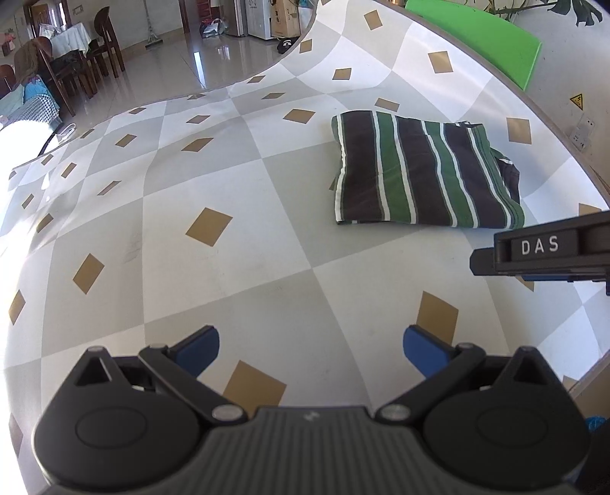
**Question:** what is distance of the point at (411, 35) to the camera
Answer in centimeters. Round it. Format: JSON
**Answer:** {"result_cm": 39}

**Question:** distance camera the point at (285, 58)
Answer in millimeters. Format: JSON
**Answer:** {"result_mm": 659}

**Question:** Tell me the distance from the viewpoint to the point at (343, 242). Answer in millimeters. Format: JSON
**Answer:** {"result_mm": 283}

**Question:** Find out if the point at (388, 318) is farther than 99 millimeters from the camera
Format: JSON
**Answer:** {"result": true}

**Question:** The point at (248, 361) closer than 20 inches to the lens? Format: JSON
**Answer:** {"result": true}

